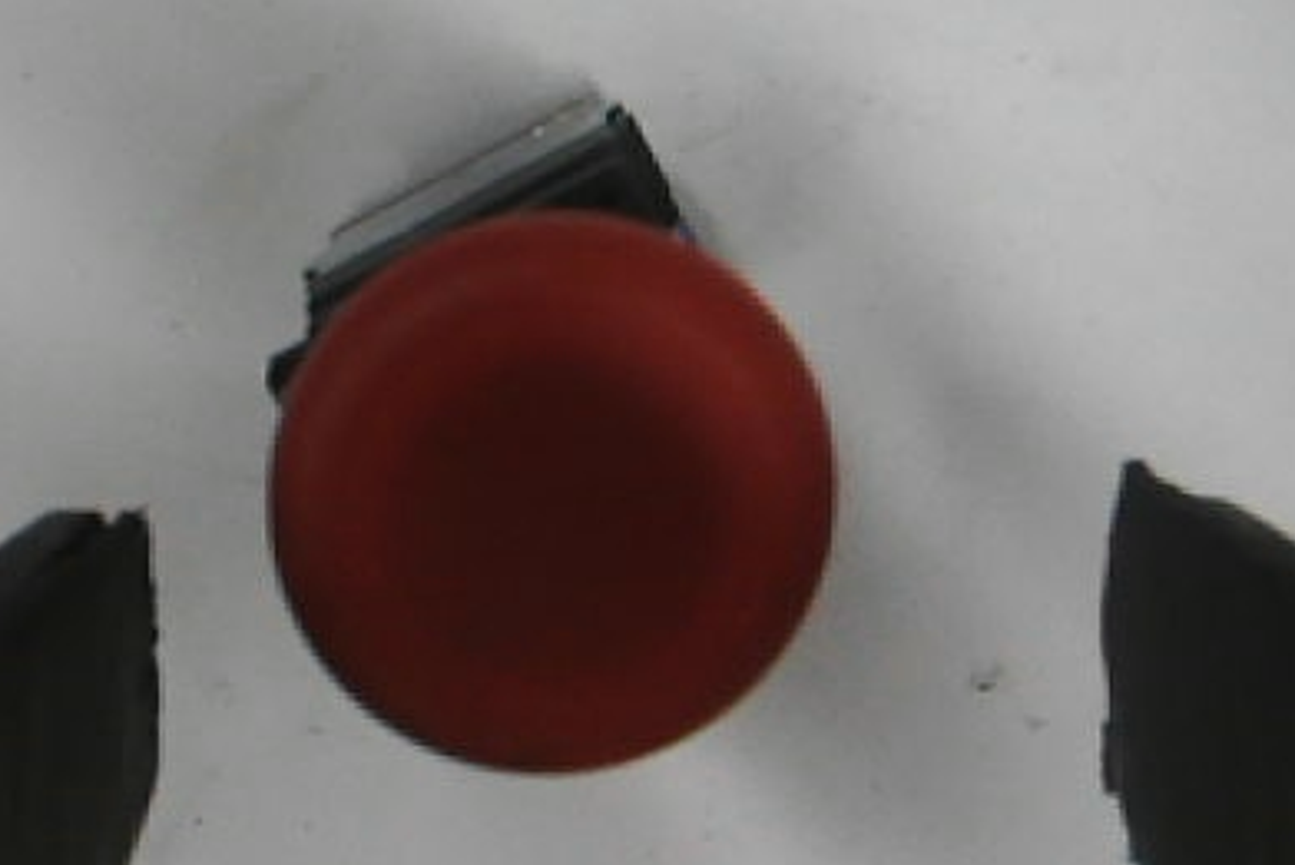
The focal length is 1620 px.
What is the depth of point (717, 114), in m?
0.182
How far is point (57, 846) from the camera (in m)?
0.097
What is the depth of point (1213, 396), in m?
0.192
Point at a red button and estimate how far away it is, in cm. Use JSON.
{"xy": [548, 502], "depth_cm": 10.8}
